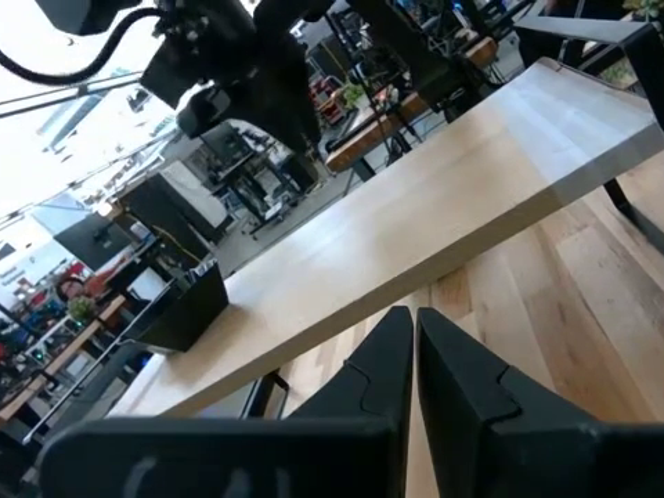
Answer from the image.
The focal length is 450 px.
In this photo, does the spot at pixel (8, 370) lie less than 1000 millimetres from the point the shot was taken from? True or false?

False

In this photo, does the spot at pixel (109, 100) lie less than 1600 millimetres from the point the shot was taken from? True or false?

False

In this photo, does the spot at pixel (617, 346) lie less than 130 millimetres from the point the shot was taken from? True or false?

False

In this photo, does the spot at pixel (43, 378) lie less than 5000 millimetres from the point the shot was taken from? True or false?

True

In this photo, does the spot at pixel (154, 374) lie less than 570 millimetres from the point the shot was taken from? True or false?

True

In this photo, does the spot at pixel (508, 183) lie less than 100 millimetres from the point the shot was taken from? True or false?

False

